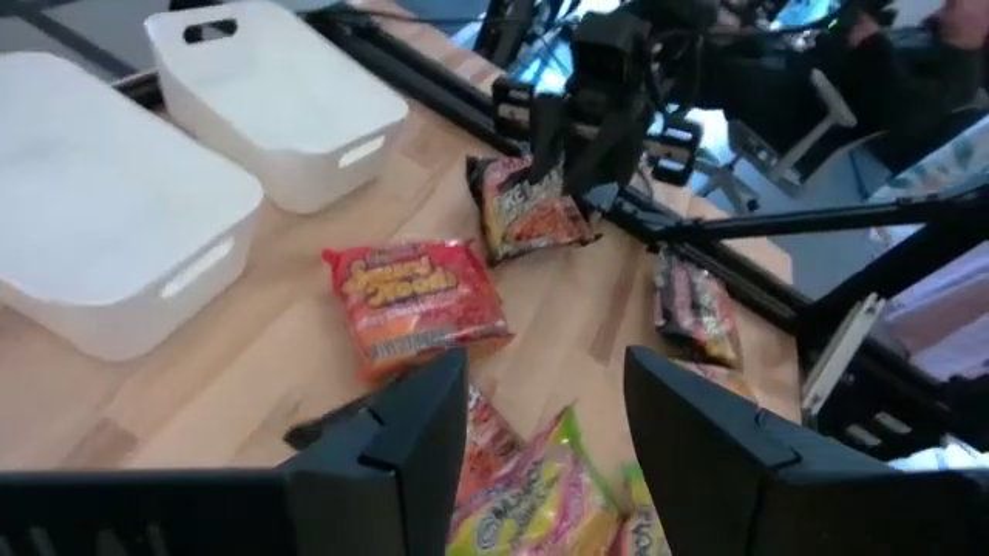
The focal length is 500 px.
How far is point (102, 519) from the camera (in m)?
0.036
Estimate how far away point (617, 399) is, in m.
0.471
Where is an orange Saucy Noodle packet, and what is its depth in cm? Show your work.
Position in the image: (413, 288)
Edge pixels: (347, 316), (487, 278)
Size in pixels = sqrt((487 - 347)^2 + (316 - 278)^2) = 145 px
Actual size ≈ 12.3 cm
Depth = focal length * actual size / size in pixels = 500 * 12.3 / 145 = 42.4 cm
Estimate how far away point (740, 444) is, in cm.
6.4
